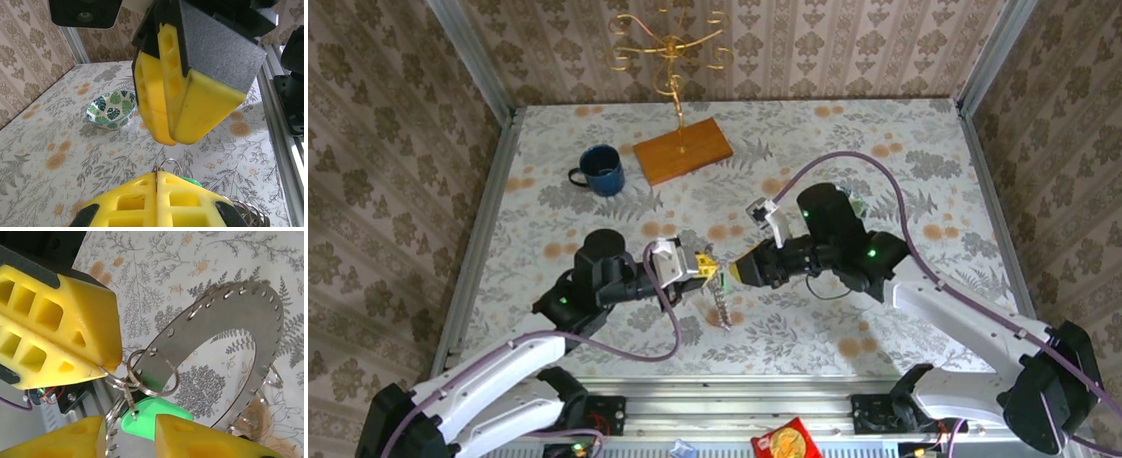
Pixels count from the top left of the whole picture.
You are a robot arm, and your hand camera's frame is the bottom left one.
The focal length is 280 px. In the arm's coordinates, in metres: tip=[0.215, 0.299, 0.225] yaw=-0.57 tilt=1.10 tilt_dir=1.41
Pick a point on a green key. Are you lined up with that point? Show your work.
Green key: pixel (147, 409)
Spot straight below the gripper: (280, 455)
Gap right in the image ≈ -0.009 m
Gap up in the image ≈ 0.011 m
Image right, in the arm's axes = (cos(yaw), sin(yaw)) = (cos(-0.57), sin(-0.57)) = (0.842, -0.540)
Image up, in the arm's axes = (-sin(yaw), cos(yaw)) = (0.540, 0.842)
Move = gap right × image right + gap up × image up = -0.009 × (0.842, -0.540) + 0.011 × (0.540, 0.842) = (-0.002, 0.014) m
New position = tip + move = (0.215, 0.299) + (-0.002, 0.014) = (0.213, 0.313) m
Length of the move = √((-0.002)² + 0.014²) = 0.014 m
Lined up (within 0.02 m)? 0.014 < 0.02, so yes
